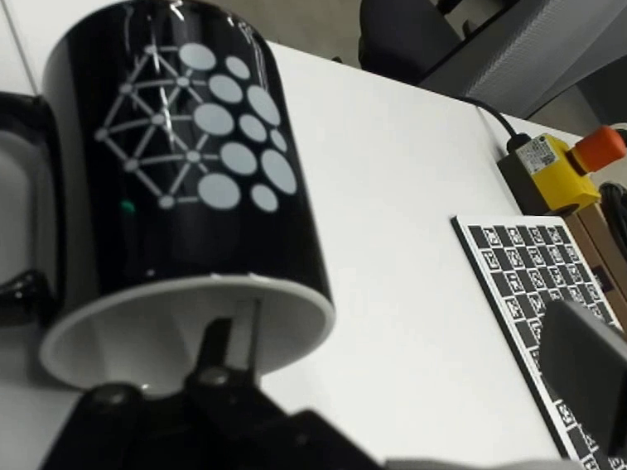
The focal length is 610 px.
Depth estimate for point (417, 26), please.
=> 145.0 centimeters
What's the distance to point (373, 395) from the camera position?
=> 29.2 centimeters
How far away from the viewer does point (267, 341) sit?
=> 18.7 centimeters
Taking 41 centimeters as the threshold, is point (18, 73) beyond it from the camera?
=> no
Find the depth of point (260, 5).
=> 173.6 centimeters
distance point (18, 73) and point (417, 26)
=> 134.3 centimeters
